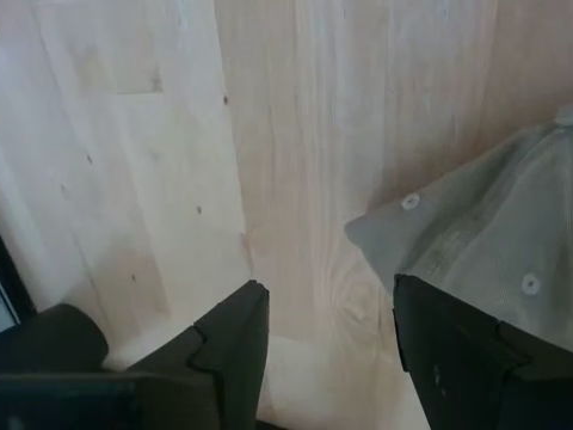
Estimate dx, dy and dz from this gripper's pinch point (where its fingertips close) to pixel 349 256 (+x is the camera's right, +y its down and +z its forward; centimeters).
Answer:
(2.9, 0.7, 14.3)

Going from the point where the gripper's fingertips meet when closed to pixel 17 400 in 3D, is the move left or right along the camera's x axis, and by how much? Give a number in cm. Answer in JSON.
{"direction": "left", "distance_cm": 3.7}

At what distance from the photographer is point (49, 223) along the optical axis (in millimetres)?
369

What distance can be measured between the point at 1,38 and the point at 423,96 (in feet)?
0.979

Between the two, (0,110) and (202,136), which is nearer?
(202,136)

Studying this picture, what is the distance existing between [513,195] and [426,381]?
97mm

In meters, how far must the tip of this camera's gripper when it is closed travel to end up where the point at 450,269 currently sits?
0.077

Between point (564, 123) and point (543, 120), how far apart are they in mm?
30

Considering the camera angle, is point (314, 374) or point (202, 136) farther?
point (314, 374)

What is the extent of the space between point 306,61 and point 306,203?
8.5 centimetres

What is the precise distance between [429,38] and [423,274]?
4.28 inches

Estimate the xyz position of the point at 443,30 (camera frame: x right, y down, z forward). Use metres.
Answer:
(0.072, -0.084, 0.175)

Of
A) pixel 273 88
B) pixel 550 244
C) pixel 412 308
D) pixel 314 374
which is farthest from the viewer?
pixel 314 374

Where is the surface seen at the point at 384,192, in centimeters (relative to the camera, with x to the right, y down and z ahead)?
(5.7, -1.3, 22.2)

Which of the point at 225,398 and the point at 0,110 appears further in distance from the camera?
the point at 0,110

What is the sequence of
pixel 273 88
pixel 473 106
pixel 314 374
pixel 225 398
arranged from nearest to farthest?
pixel 225 398 < pixel 473 106 < pixel 273 88 < pixel 314 374

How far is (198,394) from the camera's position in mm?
52

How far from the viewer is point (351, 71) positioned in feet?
0.653

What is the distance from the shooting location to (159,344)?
1.283ft

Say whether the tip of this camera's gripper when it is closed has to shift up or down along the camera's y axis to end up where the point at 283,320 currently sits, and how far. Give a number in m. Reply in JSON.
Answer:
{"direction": "down", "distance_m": 0.063}

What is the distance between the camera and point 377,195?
0.737 feet

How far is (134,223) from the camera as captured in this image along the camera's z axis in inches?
12.60

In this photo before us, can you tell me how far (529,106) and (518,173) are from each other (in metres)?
0.046

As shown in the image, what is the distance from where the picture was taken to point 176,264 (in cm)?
32.3

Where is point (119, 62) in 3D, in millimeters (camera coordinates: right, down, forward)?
(-108, -99, 252)

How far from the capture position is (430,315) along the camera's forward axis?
8.1 centimetres

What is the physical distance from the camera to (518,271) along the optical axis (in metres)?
0.149
